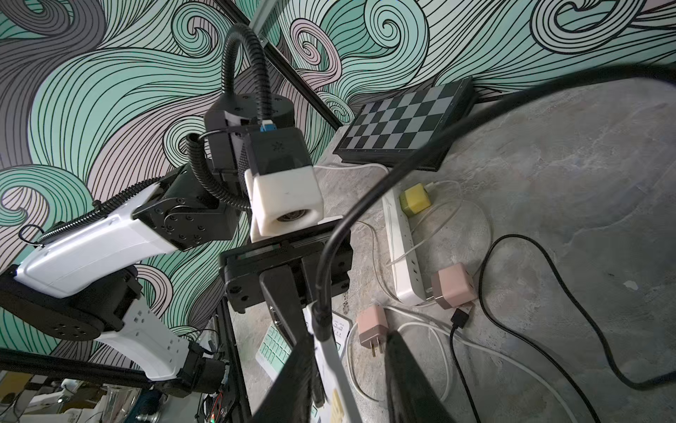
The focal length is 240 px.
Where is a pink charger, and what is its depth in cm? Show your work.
Location: (454, 293)
Edge pixels: (433, 294), (471, 279)
Size in pixels = √((471 − 433)² + (294 − 279)²) = 41 px
Physical size ≈ 4.8 cm
Distance = focal length × physical size / size in pixels = 240 × 4.8 / 41 = 28.1 cm
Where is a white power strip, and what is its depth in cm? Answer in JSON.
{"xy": [409, 291], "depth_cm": 31.0}
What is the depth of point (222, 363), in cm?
56.9
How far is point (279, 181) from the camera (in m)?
0.119
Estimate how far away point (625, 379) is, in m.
0.190
